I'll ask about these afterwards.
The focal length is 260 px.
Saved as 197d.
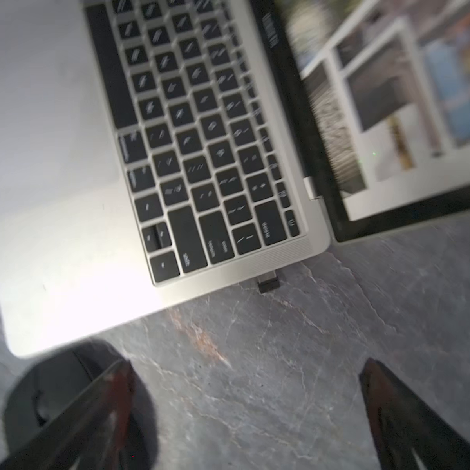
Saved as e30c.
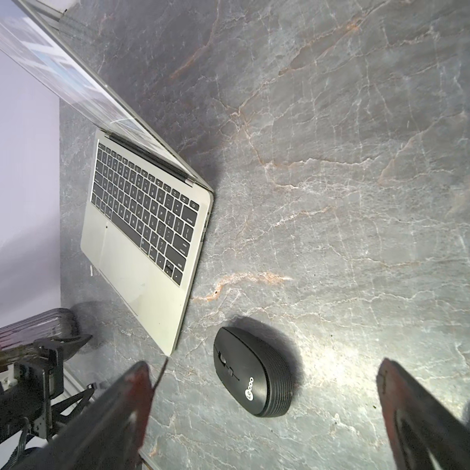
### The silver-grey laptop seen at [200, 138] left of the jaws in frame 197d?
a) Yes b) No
a

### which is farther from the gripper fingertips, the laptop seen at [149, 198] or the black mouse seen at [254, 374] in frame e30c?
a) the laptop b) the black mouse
a

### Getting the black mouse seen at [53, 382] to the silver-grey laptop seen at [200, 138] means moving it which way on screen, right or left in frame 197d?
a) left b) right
b

